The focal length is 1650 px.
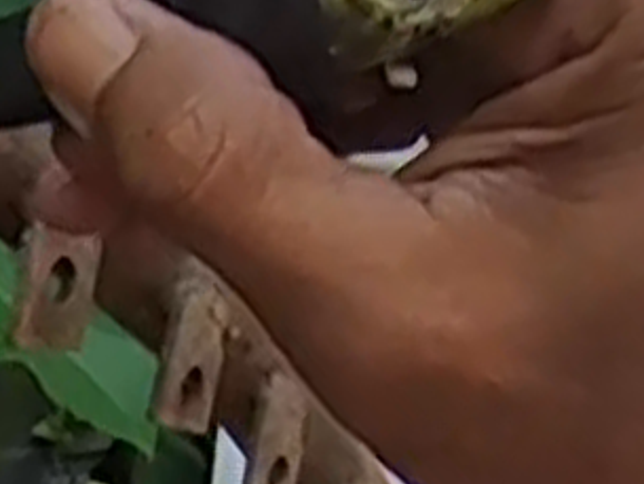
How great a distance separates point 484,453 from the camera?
0.21 meters

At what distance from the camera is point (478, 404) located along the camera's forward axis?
0.661 ft

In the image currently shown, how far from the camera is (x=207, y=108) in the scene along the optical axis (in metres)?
0.19

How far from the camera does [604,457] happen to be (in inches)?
8.18

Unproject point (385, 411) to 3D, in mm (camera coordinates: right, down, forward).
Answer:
(8, 21, 203)

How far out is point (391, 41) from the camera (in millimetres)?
196

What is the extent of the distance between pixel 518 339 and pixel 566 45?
3.5 cm

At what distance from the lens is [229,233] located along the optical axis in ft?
0.64

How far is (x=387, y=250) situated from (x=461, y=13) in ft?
0.10

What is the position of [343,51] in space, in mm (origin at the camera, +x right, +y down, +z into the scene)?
(3, -23, 199)

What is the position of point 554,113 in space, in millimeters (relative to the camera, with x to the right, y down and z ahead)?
(27, -15, 194)

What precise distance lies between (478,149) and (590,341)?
27mm

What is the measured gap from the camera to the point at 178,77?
0.20m

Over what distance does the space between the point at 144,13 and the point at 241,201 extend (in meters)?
0.03

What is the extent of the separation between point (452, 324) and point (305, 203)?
2.3cm

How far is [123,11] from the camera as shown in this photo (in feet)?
0.67

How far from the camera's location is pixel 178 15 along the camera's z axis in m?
0.20

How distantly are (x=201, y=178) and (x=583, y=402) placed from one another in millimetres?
54
